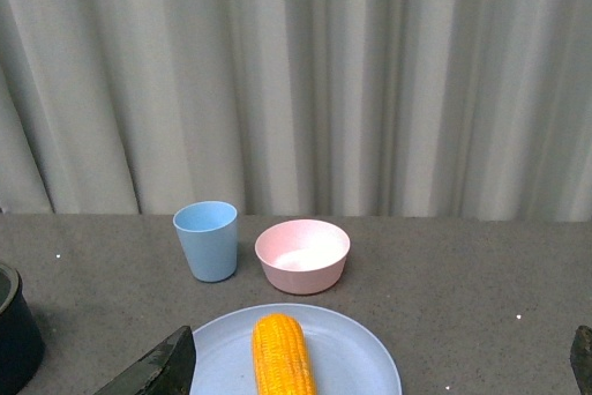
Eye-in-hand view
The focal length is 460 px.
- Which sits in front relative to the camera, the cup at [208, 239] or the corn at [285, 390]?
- The corn
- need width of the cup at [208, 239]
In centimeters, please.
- Approx. 6.9cm
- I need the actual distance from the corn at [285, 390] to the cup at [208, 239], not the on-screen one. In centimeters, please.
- Approx. 23.2cm
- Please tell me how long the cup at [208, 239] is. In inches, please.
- Approx. 4.2in
